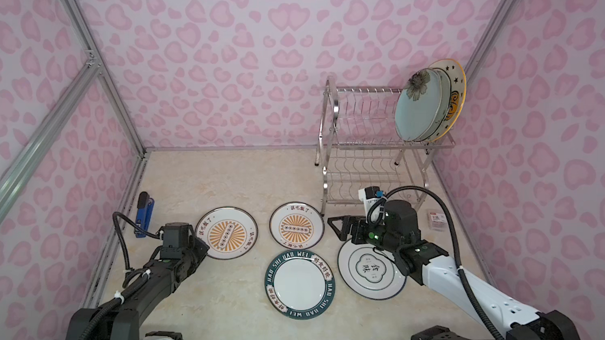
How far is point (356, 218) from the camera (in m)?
0.75
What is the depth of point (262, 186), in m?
1.12
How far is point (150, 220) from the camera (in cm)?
102.7
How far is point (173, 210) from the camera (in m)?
1.05
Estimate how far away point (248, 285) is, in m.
0.88
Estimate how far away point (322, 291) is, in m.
0.85
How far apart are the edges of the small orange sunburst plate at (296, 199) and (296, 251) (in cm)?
17.8
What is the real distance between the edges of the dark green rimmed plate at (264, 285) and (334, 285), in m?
0.20
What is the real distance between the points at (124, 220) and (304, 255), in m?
0.52
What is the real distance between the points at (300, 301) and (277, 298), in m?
0.06
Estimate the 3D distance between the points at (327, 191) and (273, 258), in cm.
26.4
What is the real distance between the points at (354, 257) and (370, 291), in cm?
10.5
